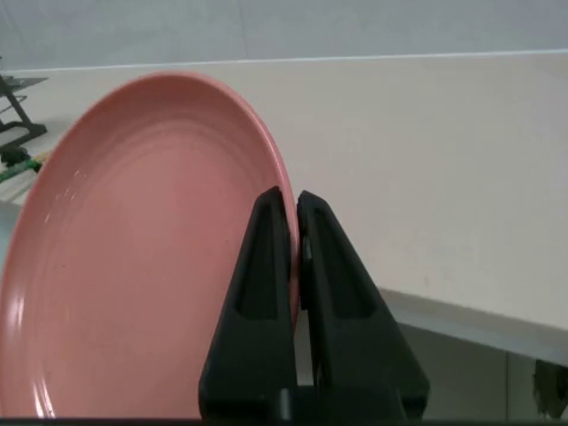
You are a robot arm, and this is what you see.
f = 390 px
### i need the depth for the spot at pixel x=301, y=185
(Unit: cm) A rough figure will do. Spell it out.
Forty centimetres

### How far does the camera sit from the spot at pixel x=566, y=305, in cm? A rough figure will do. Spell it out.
Twenty-five centimetres

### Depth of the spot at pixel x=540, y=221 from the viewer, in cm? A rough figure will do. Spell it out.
Thirty-two centimetres

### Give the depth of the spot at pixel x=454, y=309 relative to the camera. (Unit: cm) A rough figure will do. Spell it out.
Twenty-five centimetres

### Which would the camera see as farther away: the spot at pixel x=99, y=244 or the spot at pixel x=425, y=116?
The spot at pixel x=425, y=116

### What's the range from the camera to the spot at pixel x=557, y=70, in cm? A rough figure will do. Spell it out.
Fifty-nine centimetres

